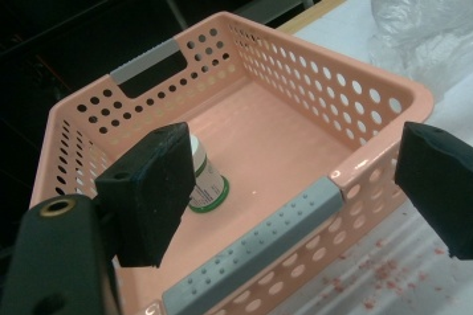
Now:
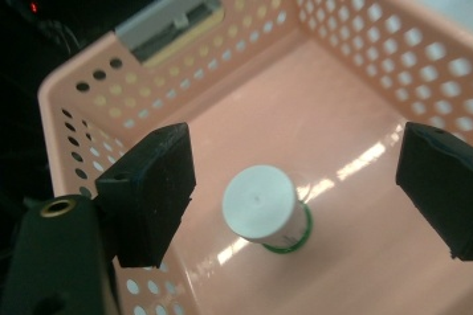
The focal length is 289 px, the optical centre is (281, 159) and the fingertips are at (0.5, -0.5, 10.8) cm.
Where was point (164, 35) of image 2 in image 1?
[143, 76]
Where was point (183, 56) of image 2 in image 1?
[157, 91]
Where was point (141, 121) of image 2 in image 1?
[123, 139]
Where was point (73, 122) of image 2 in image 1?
[69, 134]
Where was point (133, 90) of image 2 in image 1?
[118, 114]
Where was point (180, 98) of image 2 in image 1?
[154, 123]
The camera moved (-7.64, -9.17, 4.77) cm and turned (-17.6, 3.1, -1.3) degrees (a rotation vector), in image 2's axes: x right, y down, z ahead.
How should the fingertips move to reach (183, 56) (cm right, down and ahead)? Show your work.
Same point in image 1: (157, 91)
Lens distortion: small
With the camera's turn undone = (157, 91) rotated by (17.6, -3.1, 1.3) degrees = (122, -21)
Parallax in y = -21 − 56 = -77 px
Pixels from centre = -21 − 159 = -180 px
Depth = (focal length × move down − pixels from centre × move ahead) / parallax = (289 × (-9.17) − (-180) × 4.77) / (-77) = (-2650.13 − (-858.6)) / (-77) = -1791.53 / (-77) = 23.3 cm
Right of the camera = (x − centre x) × depth / focal length = (183 − 281) × 23.3 / 289 = -7.9 cm
Down from the camera = (y − centre y) × depth / focal length = (56 − 159) × 23.3 / 289 = -8.3 cm
From the fingertips = (right, down, depth) − fingertips = (-7.9, -8.3, 23.3) − (0.5, -0.5, 10.8) = (-8.4, -7.8, 12.5) cm
Between the fingers? no
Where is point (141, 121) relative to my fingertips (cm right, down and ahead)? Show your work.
Same point in image 1: (123, 139)
Lens distortion: small
With the camera's turn undone = (123, 139) rotated by (17.6, -3.1, 1.3) degrees = (90, 38)
Parallax in y = 38 − 121 = -83 px
Pixels from centre = 38 − 159 = -121 px
Depth = (focal length × move down − pixels from centre × move ahead) / parallax = (289 × (-9.17) − (-121) × 4.77) / (-83) = (-2650.13 − (-577.17)) / (-83) = -2072.96 / (-83) = 25.0 cm
Right of the camera = (x − centre x) × depth / focal length = (141 − 281) × 25.0 / 289 = -12.1 cm
Down from the camera = (y − centre y) × depth / focal length = (121 − 159) × 25.0 / 289 = -3.3 cm
From the fingertips = (right, down, depth) − fingertips = (-12.1, -3.3, 25.0) − (0.5, -0.5, 10.8) = (-12.6, -2.8, 14.2) cm
Between the fingers? no
